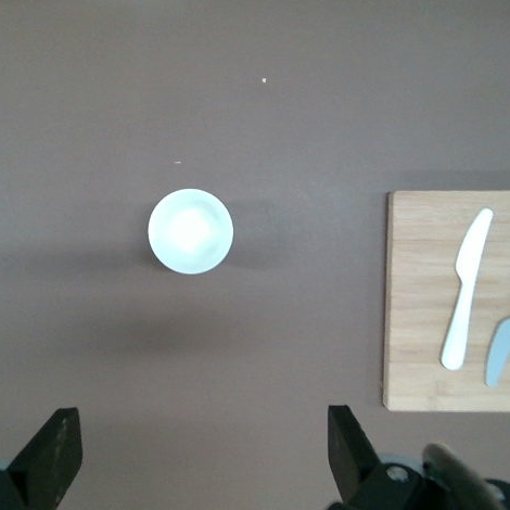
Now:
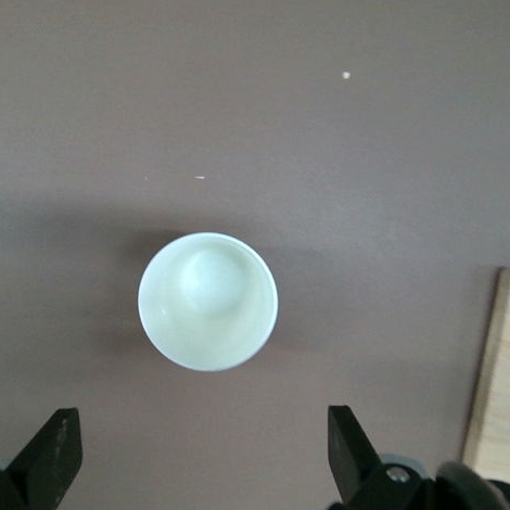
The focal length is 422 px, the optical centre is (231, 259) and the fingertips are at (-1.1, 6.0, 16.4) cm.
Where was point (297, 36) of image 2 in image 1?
[228, 60]
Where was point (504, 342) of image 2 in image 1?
[394, 240]
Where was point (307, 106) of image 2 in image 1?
[242, 104]
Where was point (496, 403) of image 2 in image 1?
[397, 282]
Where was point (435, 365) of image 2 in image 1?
[354, 264]
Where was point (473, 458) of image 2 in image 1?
[389, 323]
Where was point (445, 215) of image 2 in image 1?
[345, 163]
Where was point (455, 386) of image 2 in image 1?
[370, 277]
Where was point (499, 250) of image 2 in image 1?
[385, 180]
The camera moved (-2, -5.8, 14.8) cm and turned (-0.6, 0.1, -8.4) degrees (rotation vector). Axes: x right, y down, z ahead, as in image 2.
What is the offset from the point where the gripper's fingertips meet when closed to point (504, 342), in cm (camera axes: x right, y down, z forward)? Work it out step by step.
Match in image 1: (394, 240)
Lens distortion: small
Corrected for the turn = (394, 240) rotated by (0.6, -0.1, 8.4) degrees = (395, 260)
Parallax in x = 395 − 504 = -109 px
Pixels from centre = 395 − 231 = 164 px
Depth = (focal length × move right − pixels from centre × move ahead) ÷ parallax = (422 × (-2) − 164 × 14.8) ÷ (-109) = (-844 − 2427.2) ÷ (-109) = -3271.2 ÷ (-109) = 30.0 cm
Right of the camera ≈ 19.6 cm
Down from the camera ≈ 5.9 cm
From the fingertips = (right, down, depth) − fingertips = (19.6, 5.9, 30.0) − (-1.1, 6.0, 16.4) = (20.7, -0.1, 13.6) cm
Is that point where the fingertips would close? no
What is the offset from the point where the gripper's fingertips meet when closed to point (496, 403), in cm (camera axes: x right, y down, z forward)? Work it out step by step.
Match in image 1: (397, 282)
Lens distortion: small
Corrected for the turn = (397, 282) rotated by (0.6, -0.1, 8.4) degrees = (391, 301)
Parallax in x = 391 − 496 = -105 px
Pixels from centre = 391 − 231 = 160 px
Depth = (focal length × move right − pixels from centre × move ahead) ÷ parallax = (422 × (-2) − 160 × 14.8) ÷ (-105) = (-844 − 2368) ÷ (-105) = -3212 ÷ (-105) = 30.6 cm
Right of the camera ≈ 19.5 cm
Down from the camera ≈ 10.5 cm
From the fingertips = (right, down, depth) − fingertips = (19.5, 10.5, 30.6) − (-1.1, 6.0, 16.4) = (20.6, 4.5, 14.2) cm
Is that point where the fingertips would close? no
